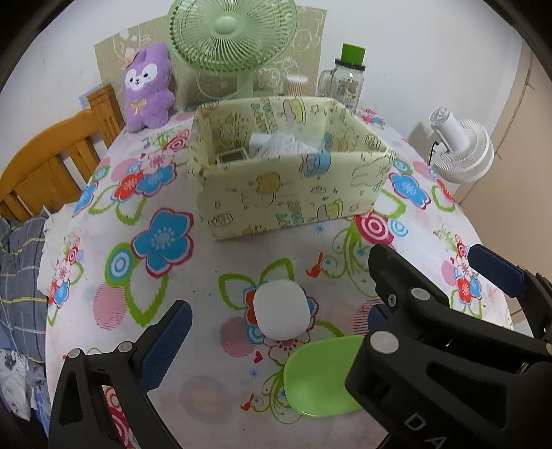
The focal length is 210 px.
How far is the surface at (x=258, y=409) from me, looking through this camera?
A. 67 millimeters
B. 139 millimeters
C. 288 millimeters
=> B.
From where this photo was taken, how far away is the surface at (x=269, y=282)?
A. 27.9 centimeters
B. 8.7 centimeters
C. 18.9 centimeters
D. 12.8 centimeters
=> C.
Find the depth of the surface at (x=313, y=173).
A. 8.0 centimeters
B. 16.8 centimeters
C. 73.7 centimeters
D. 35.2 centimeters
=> B.
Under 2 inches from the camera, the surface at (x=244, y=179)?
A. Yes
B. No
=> B.
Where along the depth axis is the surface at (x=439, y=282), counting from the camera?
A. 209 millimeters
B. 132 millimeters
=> A.
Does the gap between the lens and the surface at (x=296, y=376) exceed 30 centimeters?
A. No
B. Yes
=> A.
